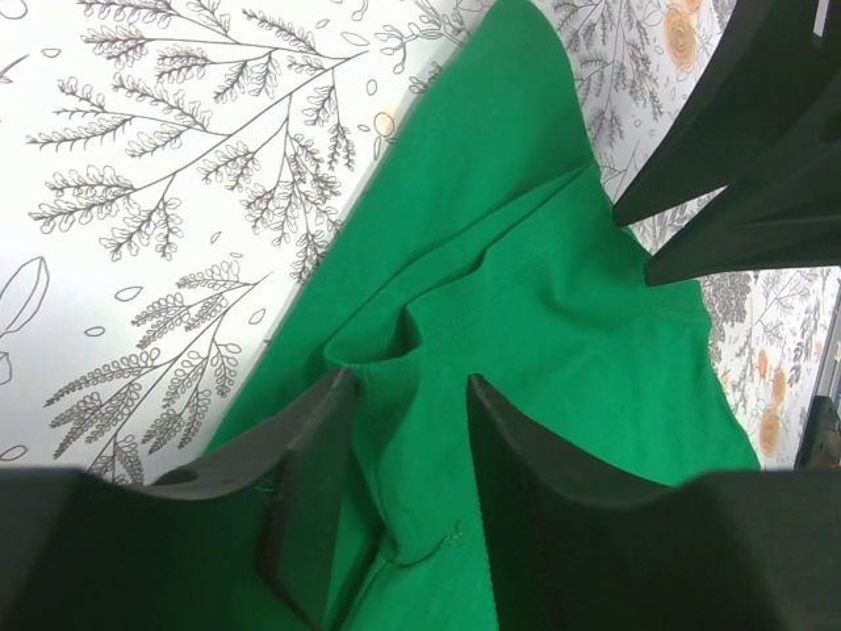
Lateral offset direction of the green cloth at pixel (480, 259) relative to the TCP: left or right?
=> Pretty sure it's right.
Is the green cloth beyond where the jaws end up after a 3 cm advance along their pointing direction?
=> yes
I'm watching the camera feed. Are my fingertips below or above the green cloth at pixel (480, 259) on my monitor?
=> In the picture, the fingertips are below the green cloth at pixel (480, 259).
